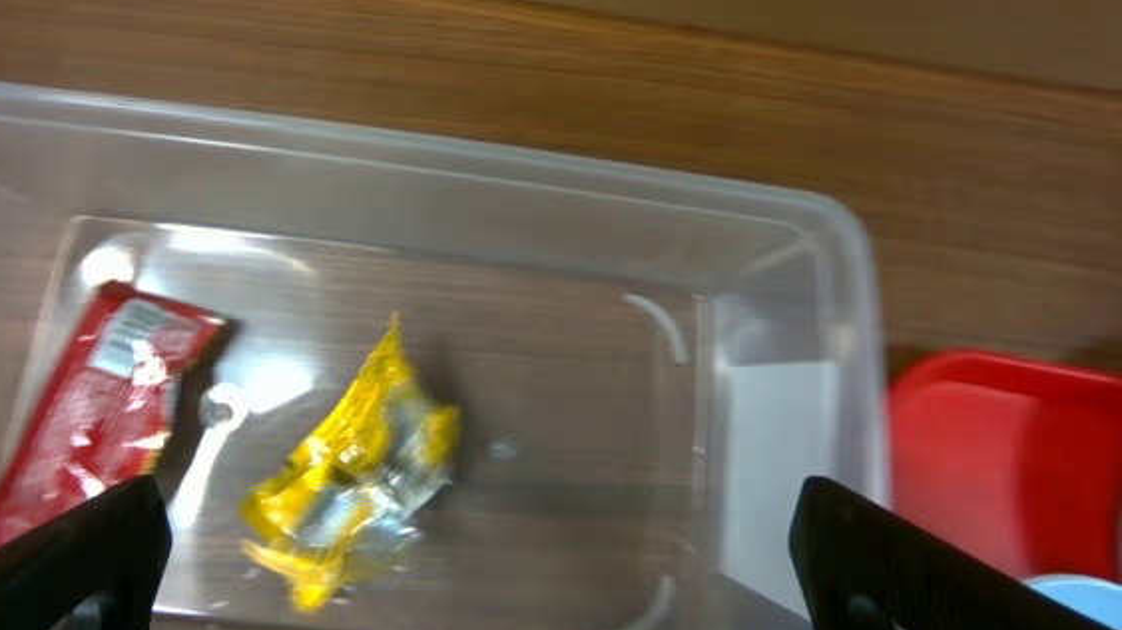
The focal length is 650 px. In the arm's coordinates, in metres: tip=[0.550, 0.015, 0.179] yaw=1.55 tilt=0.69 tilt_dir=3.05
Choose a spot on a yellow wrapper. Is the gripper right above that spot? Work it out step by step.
Yellow wrapper: pixel (327, 511)
Spot straight below the gripper: (455, 463)
Error right in the picture ≈ -0.048 m
Error up in the picture ≈ -0.017 m
Picture right, in the arm's axes = (cos(yaw), sin(yaw)) = (cos(1.55), sin(1.55)) = (0.021, 1.000)
Picture up, in the arm's axes = (-sin(yaw), cos(yaw)) = (-1.000, 0.021)
Move = error right * picture right + error up * picture up = -0.048 * (0.021, 1.000) + (-0.017) * (-1.000, 0.021) = (0.016, -0.048) m
Goal = tip + move = (0.550, 0.015) + (0.016, -0.048) = (0.566, -0.033) m
Distance to move = sqrt(0.016^2 + (-0.048)^2) = 0.051 m
Lined up (within 0.02 m)? 0.051 >= 0.02, so no
